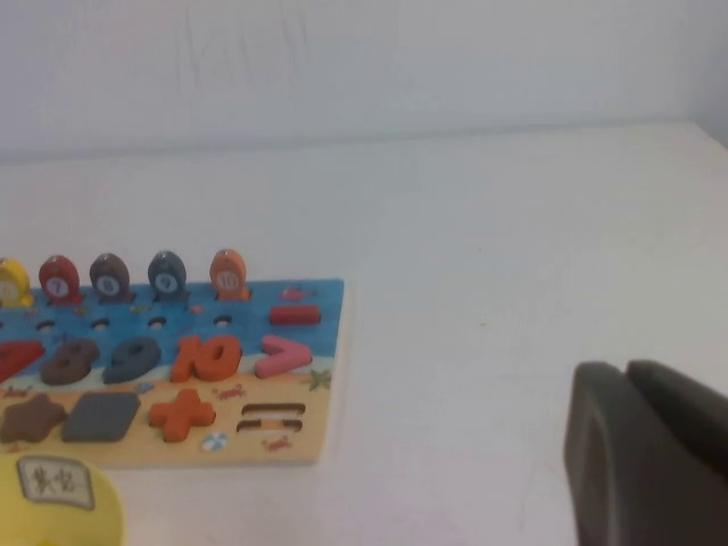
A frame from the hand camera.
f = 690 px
What's the distance from my viewpoint to the board @ (324,374) in mm? Leave out the unit.
360

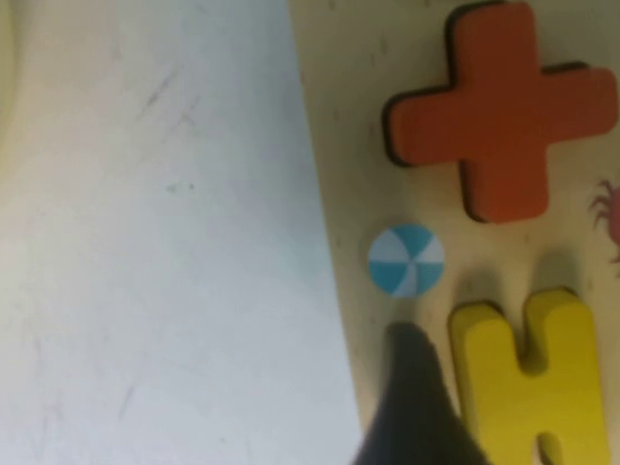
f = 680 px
What's the distance from my viewpoint to the orange plus @ (499,104) in mm? Leave out the unit.
109

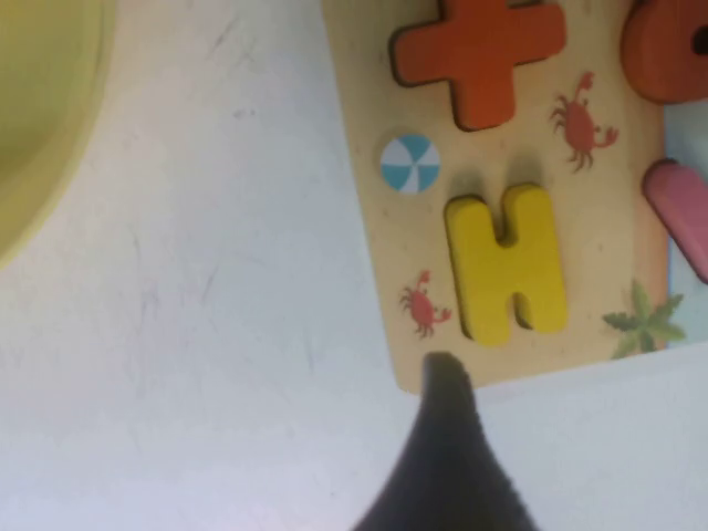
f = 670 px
What's the distance from my viewpoint to the board @ (381,277) in mm? Leave out the unit.
158

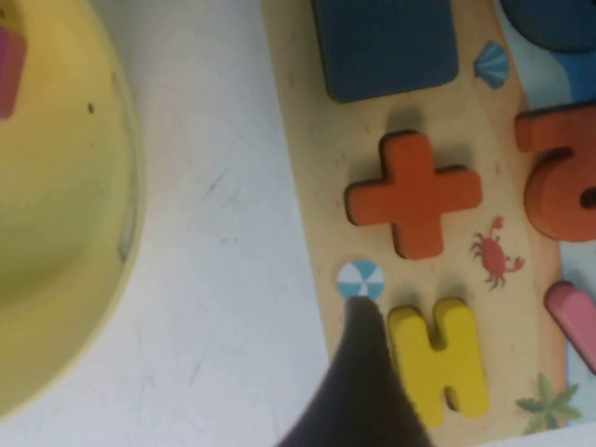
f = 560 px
What's the distance from my viewpoint to the orange plus @ (413,193) in mm? Leave out the unit.
150

